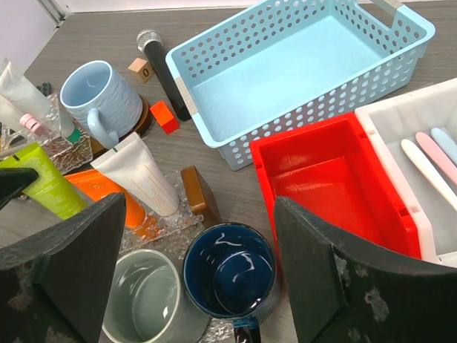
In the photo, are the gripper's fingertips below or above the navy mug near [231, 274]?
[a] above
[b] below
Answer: a
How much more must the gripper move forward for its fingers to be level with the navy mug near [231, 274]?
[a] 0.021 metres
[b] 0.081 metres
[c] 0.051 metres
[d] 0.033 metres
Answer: c
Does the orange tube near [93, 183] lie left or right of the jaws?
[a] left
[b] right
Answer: a
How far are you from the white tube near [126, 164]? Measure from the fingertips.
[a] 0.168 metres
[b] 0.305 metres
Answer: a
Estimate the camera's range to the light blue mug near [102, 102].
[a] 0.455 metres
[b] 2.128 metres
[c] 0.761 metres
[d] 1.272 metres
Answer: a
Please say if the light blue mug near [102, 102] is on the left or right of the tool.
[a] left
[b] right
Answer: a
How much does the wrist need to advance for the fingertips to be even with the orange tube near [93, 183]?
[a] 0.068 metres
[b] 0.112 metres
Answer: b
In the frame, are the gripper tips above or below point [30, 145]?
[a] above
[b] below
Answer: b
